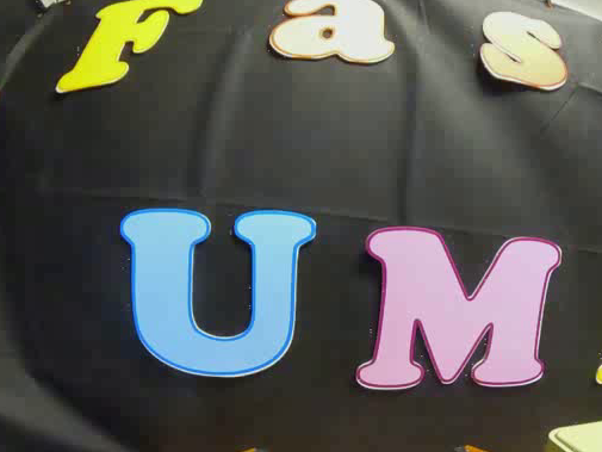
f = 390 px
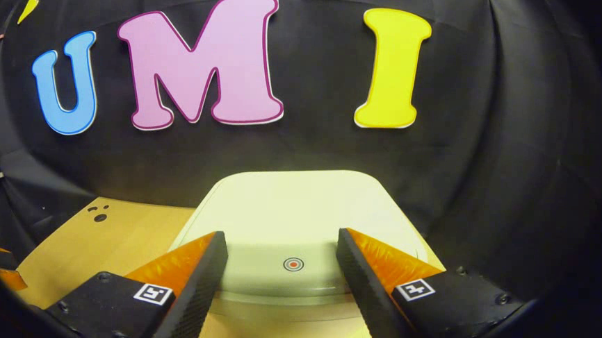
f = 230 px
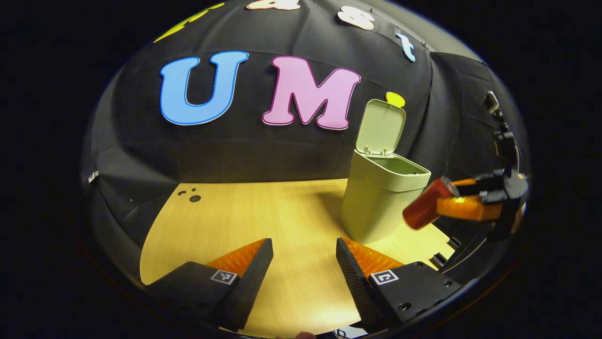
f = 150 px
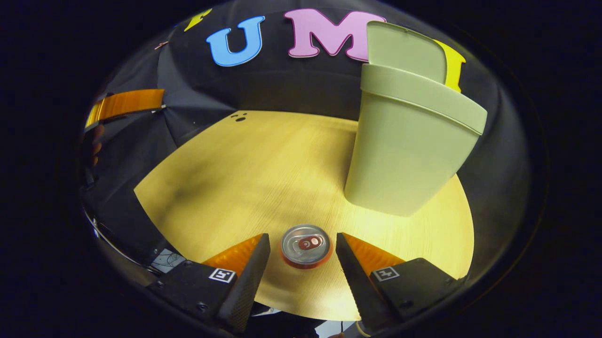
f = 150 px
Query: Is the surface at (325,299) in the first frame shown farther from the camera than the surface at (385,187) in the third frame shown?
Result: Yes.
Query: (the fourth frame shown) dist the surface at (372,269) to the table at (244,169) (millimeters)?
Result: 397 mm.
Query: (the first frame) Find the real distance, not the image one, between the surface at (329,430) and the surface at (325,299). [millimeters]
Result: 275 mm.
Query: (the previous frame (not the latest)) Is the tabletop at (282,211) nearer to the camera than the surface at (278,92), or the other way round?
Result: The surface at (278,92).
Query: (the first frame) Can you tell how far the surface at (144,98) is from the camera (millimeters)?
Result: 665 mm.
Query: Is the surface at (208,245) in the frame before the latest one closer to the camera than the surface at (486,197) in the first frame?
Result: Yes.
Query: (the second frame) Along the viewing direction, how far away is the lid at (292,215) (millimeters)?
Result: 200 mm.
